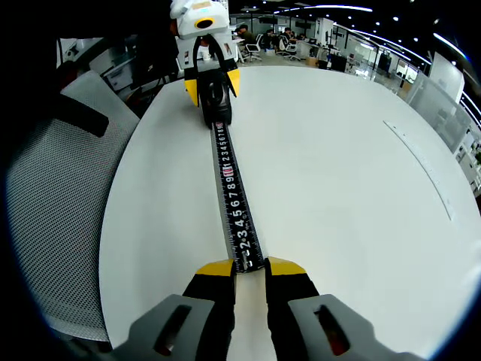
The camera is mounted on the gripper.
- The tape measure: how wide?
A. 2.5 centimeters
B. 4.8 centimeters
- A
